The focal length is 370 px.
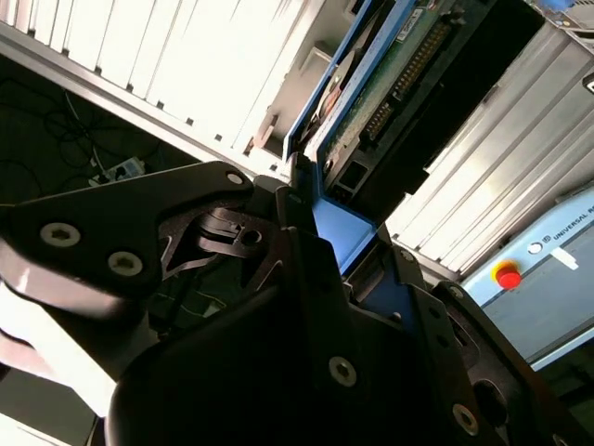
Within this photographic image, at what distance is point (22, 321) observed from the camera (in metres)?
0.069

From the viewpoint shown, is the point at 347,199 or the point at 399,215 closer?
the point at 347,199

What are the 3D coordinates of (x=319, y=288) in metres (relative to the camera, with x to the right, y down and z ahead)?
(0.005, 0.015, 0.084)

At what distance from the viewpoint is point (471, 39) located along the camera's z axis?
101 millimetres

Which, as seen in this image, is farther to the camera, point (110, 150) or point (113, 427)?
point (110, 150)

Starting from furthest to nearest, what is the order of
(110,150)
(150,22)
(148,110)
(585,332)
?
(110,150), (585,332), (148,110), (150,22)

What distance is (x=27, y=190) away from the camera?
4.626 feet

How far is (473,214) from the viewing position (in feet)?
1.630

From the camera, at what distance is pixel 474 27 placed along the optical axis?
3.95 inches

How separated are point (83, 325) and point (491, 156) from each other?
1.610ft

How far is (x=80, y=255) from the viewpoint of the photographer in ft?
0.220

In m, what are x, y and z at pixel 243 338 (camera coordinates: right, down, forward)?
(-0.010, 0.023, 0.072)

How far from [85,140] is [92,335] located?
4.875 ft

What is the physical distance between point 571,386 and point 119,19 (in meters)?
2.388

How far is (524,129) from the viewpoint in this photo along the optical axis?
43.7 centimetres

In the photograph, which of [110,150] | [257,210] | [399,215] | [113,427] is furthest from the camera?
[110,150]

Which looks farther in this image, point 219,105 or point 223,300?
point 223,300

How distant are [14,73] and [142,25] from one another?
45.82 inches

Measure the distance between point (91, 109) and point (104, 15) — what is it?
1.025m

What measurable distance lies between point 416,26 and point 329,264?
0.265ft

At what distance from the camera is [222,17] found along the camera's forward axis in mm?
392

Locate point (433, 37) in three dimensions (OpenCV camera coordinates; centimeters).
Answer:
(4.0, -5.4, 10.7)

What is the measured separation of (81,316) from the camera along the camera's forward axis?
0.222 ft
